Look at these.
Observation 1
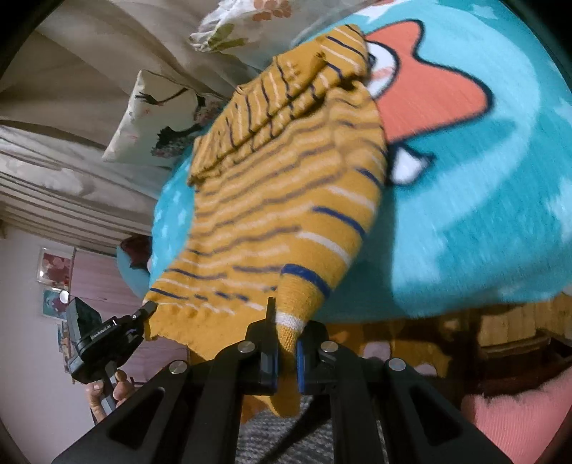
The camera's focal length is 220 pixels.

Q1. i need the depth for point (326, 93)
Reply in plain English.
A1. The camera is 21.4 cm from point (326, 93).

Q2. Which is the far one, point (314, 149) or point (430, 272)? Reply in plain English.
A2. Point (314, 149) lies farther out.

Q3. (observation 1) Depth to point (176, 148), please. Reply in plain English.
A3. I'd estimate 59.5 cm.

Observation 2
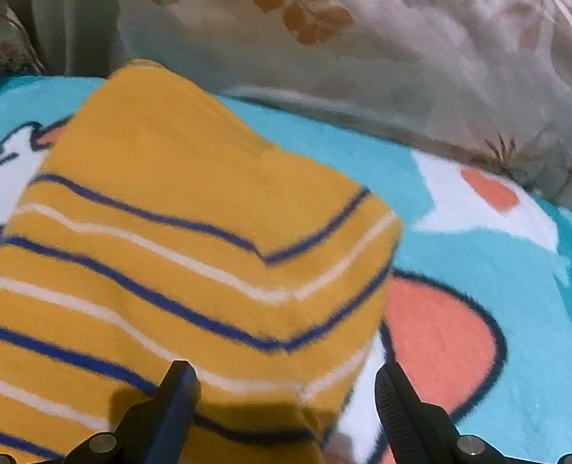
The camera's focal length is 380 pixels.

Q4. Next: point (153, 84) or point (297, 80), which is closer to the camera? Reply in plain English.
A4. Point (153, 84) is the nearer one.

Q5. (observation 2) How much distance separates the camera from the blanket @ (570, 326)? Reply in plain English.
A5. Roughly 24.1 cm.

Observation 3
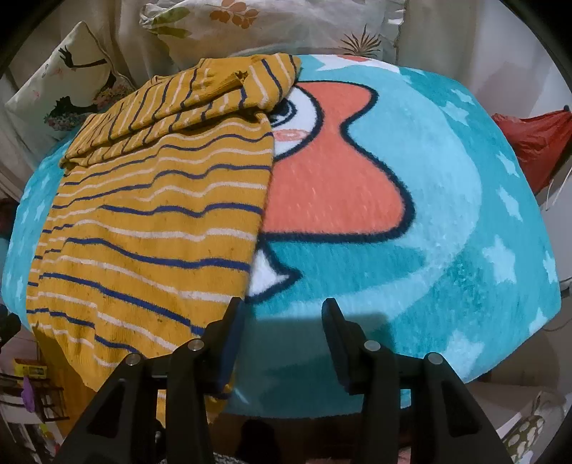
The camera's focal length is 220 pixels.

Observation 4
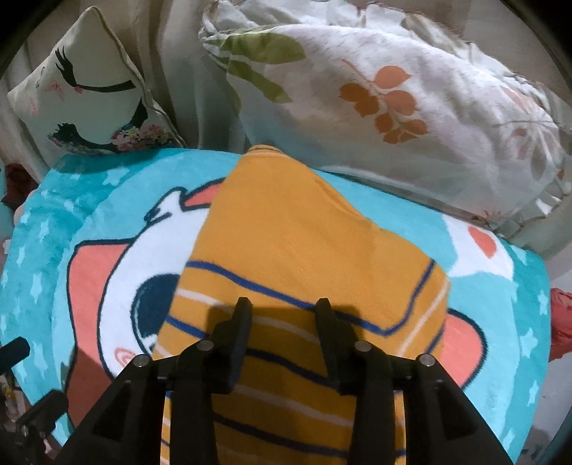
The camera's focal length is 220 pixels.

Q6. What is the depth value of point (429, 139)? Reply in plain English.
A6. The camera is 15.0 cm from point (429, 139).

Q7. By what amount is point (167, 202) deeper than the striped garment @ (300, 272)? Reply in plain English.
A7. About 8.7 cm.

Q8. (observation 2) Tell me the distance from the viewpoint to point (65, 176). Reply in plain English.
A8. Roughly 17.4 cm.

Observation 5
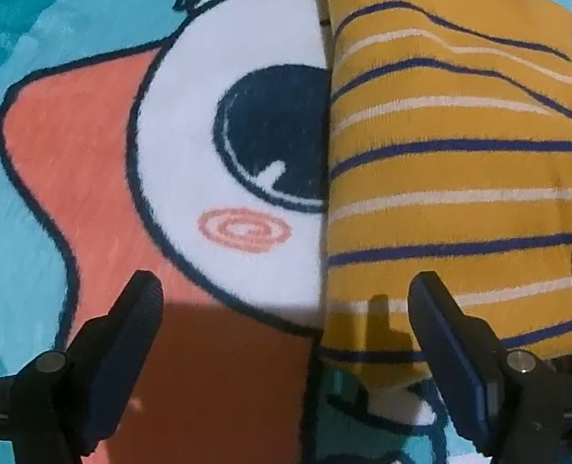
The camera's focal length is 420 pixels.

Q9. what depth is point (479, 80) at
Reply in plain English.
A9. 16.6 cm from the camera.

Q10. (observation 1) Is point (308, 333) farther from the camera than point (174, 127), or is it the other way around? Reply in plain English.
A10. Point (174, 127) is the more distant one.

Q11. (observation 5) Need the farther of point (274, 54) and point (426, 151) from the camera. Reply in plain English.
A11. Point (274, 54) is the farther one.

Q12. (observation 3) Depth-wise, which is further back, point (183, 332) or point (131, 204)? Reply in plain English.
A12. My answer is point (131, 204).

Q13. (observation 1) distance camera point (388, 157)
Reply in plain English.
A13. It's about 18.1 cm away.

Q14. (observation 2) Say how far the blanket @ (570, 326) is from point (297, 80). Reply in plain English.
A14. Looks like 29.9 cm.

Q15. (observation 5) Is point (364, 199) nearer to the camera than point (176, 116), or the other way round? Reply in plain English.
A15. The nearer one is point (364, 199).

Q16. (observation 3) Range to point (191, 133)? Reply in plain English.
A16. Roughly 21.7 cm from the viewpoint.

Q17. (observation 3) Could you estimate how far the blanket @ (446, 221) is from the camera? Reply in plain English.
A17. It's 15.7 cm away.

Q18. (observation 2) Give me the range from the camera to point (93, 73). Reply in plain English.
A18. It's about 37.0 cm away.

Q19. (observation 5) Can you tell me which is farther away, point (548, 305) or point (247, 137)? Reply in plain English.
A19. Point (247, 137) is more distant.

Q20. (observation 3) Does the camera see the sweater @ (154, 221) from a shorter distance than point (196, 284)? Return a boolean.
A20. false

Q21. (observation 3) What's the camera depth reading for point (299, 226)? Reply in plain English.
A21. 17.1 cm from the camera.

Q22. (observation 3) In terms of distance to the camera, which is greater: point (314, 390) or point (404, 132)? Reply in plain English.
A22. Point (404, 132), I'd say.

